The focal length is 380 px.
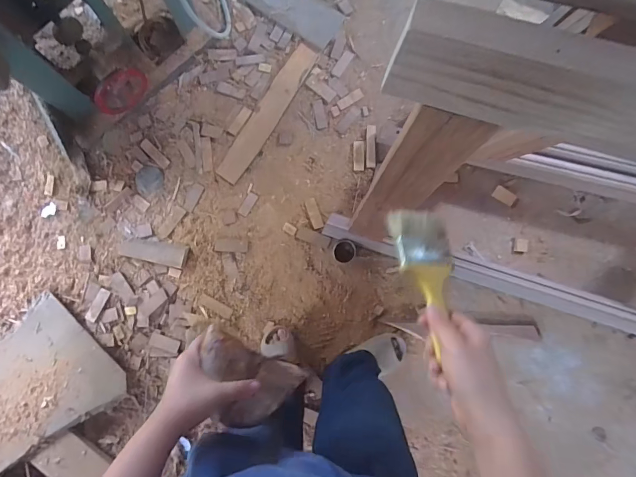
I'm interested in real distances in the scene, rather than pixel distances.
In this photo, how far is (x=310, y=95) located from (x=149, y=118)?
23.87 inches

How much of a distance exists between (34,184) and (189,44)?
2.611 ft

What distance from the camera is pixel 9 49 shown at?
1.039 m

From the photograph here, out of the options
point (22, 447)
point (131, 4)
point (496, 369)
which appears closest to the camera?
point (496, 369)

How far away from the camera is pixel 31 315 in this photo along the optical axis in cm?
123.7

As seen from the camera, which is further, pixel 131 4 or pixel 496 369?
pixel 131 4

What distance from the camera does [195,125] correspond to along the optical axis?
1387 millimetres

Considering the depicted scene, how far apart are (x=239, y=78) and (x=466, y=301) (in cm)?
114.1

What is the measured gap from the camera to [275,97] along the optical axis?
1418 mm

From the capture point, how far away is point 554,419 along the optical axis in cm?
134.1

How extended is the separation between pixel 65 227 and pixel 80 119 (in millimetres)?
400

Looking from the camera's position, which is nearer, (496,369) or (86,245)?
(496,369)

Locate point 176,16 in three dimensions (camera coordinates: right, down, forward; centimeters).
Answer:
(-46.2, -72.2, 119.8)

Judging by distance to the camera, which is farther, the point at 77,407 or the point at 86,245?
the point at 86,245

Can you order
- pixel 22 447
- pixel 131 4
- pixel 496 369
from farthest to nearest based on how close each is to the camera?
pixel 131 4
pixel 22 447
pixel 496 369

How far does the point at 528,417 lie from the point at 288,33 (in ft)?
5.195

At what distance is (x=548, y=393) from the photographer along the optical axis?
4.467 feet

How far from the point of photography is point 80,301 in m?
1.300

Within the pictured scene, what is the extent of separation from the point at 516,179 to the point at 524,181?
0.082 ft

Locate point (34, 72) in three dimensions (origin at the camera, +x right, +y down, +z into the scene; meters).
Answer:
(-0.909, -0.534, 1.132)

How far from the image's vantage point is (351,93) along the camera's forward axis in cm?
142.6

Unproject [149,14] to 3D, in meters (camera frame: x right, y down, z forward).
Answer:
(-0.629, -0.835, 1.359)

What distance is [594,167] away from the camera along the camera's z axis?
52.67 inches
